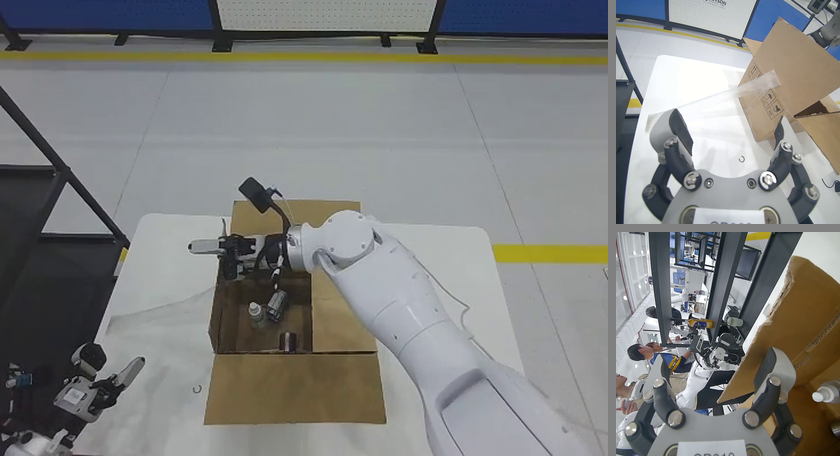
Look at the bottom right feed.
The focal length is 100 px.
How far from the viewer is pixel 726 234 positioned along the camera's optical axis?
0.562m

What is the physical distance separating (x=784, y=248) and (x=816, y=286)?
79.3 cm

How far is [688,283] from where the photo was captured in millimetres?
3564

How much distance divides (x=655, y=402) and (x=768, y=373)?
3.31 inches

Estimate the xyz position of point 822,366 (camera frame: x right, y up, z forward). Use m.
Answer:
(0.209, -0.051, 0.234)

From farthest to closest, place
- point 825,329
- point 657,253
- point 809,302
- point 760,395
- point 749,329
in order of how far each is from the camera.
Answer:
point 749,329
point 657,253
point 825,329
point 809,302
point 760,395

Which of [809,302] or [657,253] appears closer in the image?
[809,302]

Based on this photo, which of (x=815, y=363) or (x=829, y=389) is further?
(x=815, y=363)

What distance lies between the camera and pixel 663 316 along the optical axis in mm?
530

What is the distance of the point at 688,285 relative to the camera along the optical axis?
3589 millimetres

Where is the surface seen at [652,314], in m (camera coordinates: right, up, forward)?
(-1.095, 0.418, 1.364)

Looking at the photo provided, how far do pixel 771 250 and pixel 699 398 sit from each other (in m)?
1.292

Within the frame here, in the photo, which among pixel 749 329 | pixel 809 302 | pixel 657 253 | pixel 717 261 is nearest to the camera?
pixel 809 302

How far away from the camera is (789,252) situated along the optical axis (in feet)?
1.878

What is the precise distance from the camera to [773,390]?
2.83 inches

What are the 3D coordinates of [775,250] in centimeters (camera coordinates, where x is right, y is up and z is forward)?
(32.2, 62.7, 66.8)

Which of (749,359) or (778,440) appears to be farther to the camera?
(749,359)

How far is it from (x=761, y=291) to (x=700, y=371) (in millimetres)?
730

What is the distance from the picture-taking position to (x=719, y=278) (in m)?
0.666

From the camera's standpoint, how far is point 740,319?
1.000 m

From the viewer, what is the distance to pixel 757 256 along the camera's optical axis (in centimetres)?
136.9

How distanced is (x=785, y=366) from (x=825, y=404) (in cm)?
29.7

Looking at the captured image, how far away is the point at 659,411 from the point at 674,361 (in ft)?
3.537
